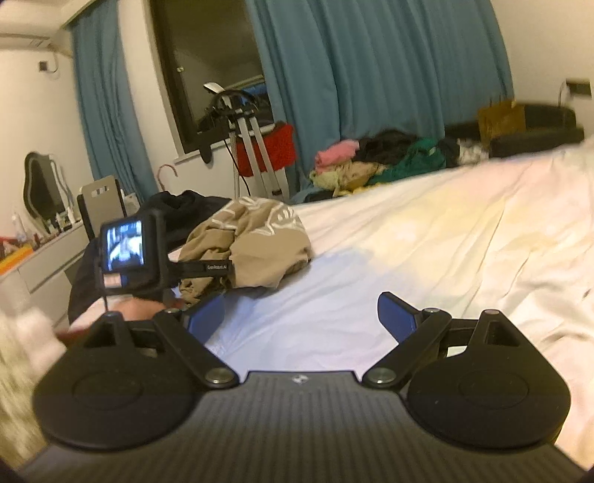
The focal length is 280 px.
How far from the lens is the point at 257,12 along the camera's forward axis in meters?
1.244

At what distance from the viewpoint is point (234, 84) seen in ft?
5.405

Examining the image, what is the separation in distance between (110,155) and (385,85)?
78.36 inches

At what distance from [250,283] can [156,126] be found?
6.141ft

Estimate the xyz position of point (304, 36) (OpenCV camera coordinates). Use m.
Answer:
(0.009, -1.119, 1.297)

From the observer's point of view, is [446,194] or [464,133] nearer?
[446,194]

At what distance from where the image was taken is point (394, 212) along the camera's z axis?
47.1 cm

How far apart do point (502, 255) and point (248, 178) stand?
119.2cm

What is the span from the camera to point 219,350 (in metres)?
0.295

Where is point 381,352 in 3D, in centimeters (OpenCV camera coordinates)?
(7.4, 11.2, 23.5)

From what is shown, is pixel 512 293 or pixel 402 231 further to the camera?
pixel 402 231

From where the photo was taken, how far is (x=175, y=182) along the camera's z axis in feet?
6.019

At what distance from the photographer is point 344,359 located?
24.1 cm

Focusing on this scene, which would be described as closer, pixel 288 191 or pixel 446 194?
pixel 446 194

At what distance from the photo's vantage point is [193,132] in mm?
1786

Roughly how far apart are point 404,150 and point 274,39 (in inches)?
38.56

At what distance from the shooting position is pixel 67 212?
1.396 m

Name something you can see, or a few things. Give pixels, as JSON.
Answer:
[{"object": "dresser", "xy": [37, 268]}]
